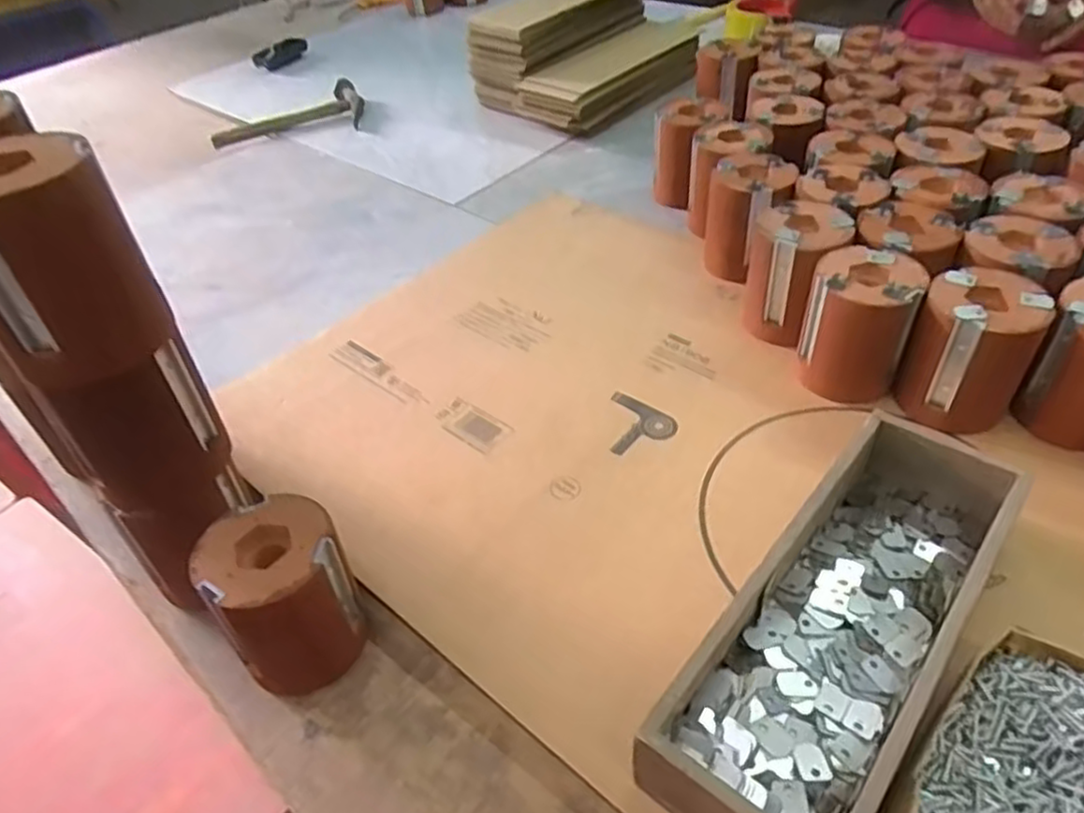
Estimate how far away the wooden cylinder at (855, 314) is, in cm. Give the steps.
Opposite edges: (882, 250), (825, 399)
Physical size: about 12.7 cm
Apparent size = sqrt((882 - 825)^2 + (399 - 250)^2) = 160 px
Focal length: about 710 px
Depth = focal length * physical size / apparent size = 710 * 12.7 / 160 = 56.4 cm
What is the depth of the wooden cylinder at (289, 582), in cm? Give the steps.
Opposite edges: (241, 509), (328, 685)
Physical size: about 12.0 cm
Apparent size = sqrt((328 - 241)^2 + (685 - 509)^2) = 196 px
Depth = focal length * physical size / apparent size = 710 * 12.0 / 196 = 43.5 cm
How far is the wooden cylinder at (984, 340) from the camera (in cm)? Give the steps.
Opposite edges: (1004, 271), (940, 431)
Physical size: about 13.0 cm
Apparent size = sqrt((1004 - 940)^2 + (431 - 271)^2) = 172 px
Depth = focal length * physical size / apparent size = 710 * 13.0 / 172 = 53.7 cm
